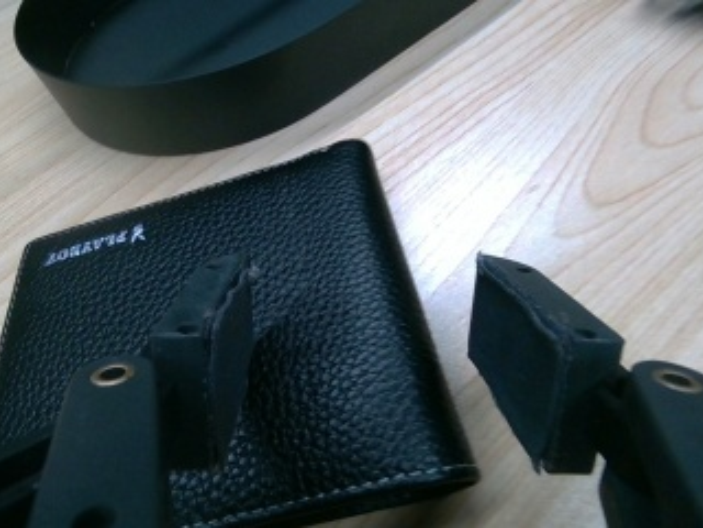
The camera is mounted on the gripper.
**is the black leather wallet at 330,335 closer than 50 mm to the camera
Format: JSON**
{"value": false}

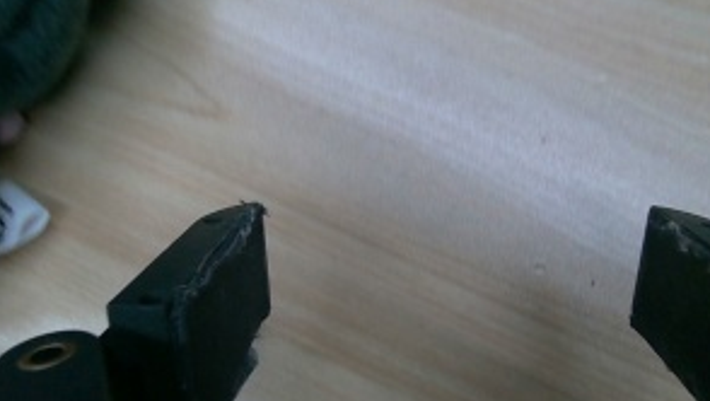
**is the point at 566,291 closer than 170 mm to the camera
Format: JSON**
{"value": true}

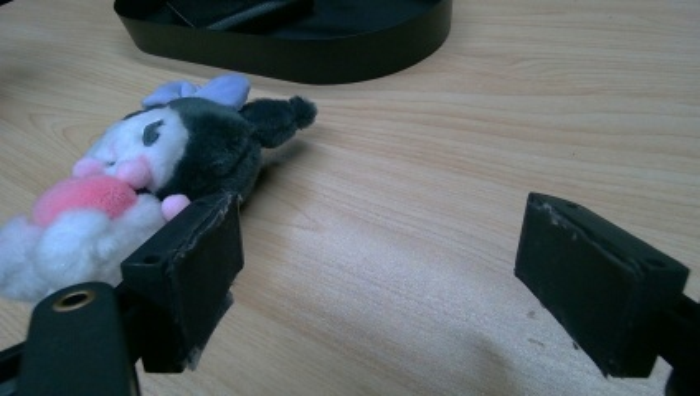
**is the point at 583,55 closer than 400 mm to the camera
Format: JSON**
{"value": true}

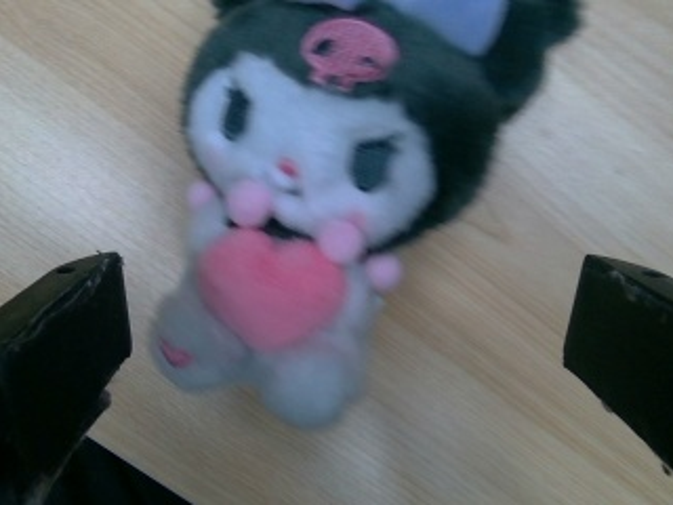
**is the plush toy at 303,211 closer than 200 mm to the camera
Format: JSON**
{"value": true}

